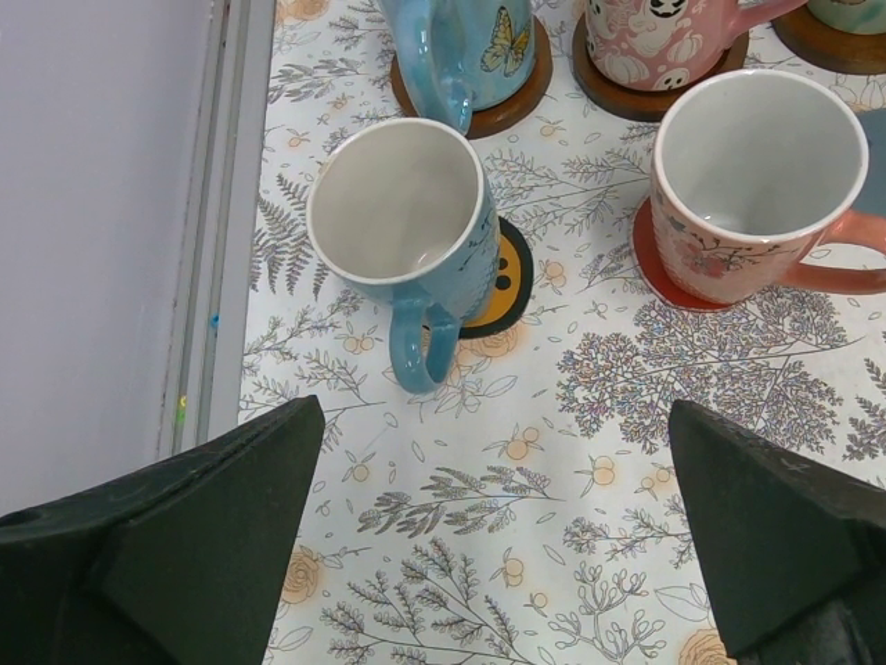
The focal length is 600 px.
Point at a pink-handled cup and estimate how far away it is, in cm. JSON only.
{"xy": [760, 148], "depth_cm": 28.1}
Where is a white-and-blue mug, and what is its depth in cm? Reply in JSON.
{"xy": [402, 218], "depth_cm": 33.0}
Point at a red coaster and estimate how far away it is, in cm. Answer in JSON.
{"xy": [680, 298], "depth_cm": 33.1}
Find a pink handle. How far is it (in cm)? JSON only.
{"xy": [863, 229], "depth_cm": 24.2}
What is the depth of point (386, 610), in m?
0.309
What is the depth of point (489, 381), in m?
0.338
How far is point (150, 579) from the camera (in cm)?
7.8
